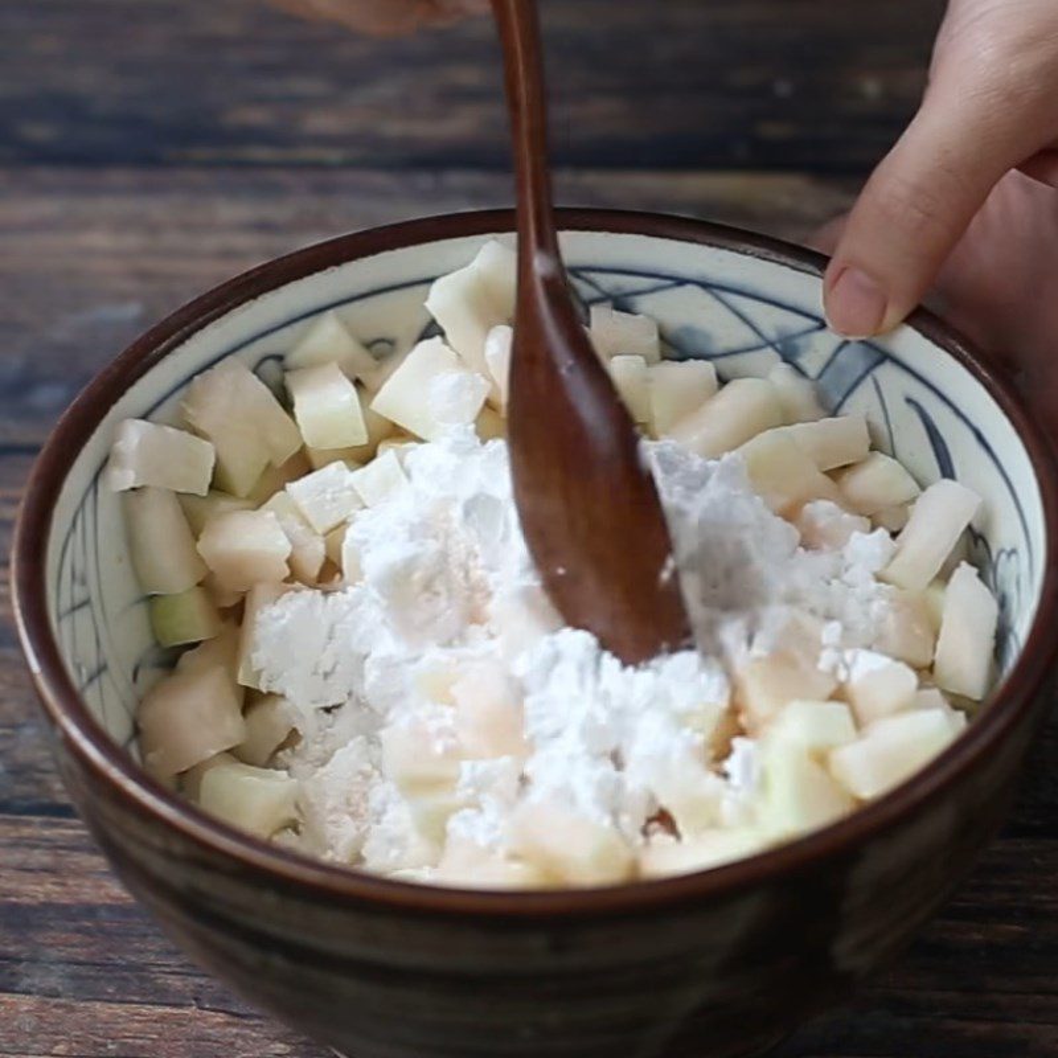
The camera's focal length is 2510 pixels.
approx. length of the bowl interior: 16cm
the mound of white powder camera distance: 40cm
